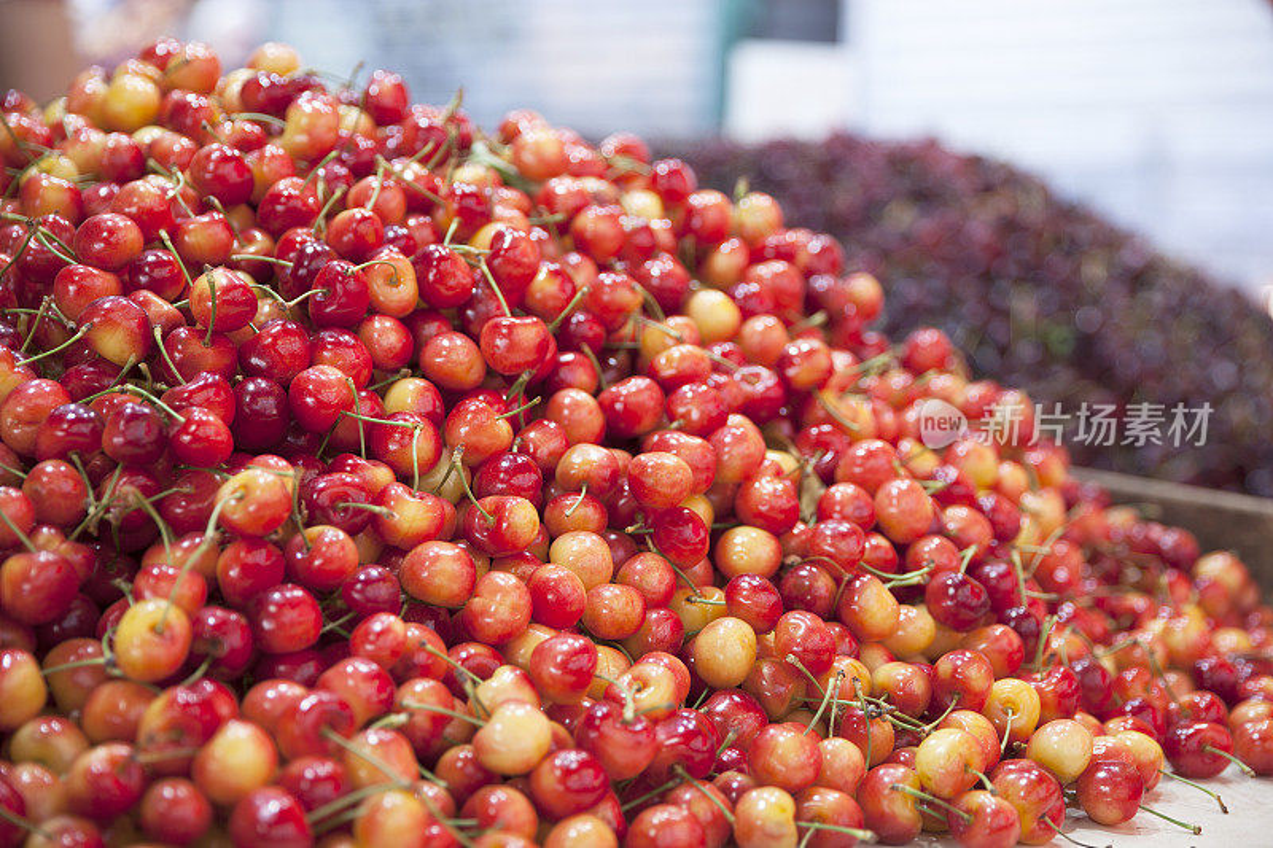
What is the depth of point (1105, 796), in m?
0.583
